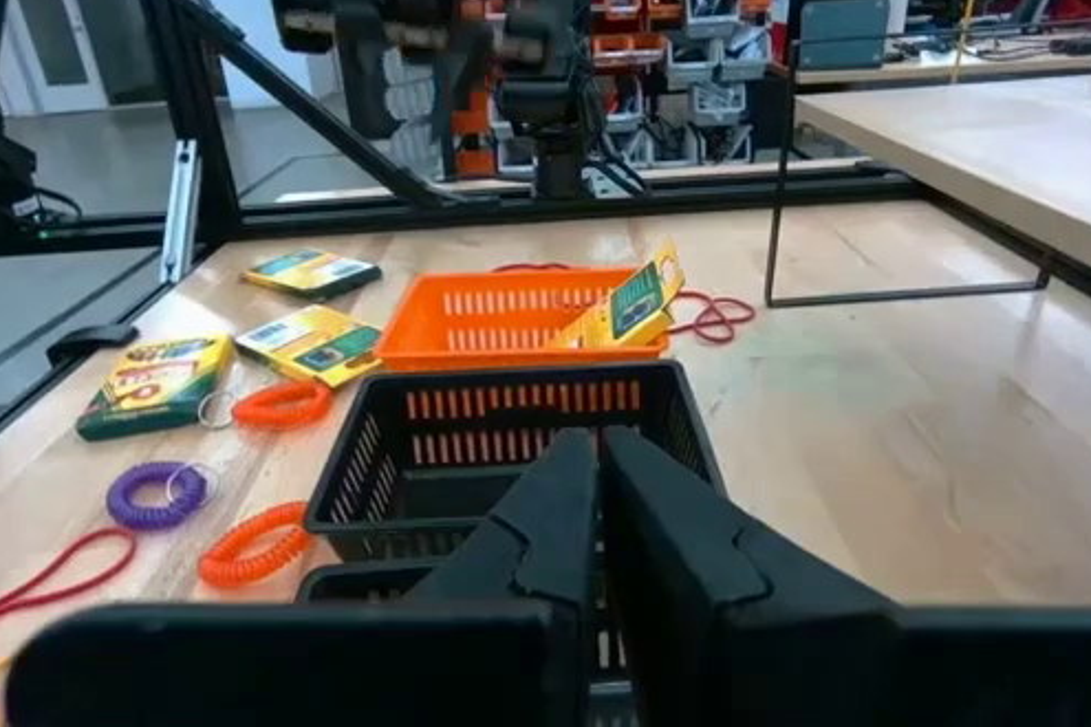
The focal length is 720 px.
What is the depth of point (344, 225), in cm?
76.2
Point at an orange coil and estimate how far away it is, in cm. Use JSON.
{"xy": [228, 571], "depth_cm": 30.9}
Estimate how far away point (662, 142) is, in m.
2.53
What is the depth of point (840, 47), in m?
2.08
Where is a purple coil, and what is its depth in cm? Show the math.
Location: (146, 518)
Opposite edges: (106, 495), (206, 495)
Size in the image = 206 - 106 = 100 px
Physical size ≈ 5.2 cm
Distance from the camera = focal length · physical size / size in the image = 720 · 5.2 / 100 = 37.4 cm
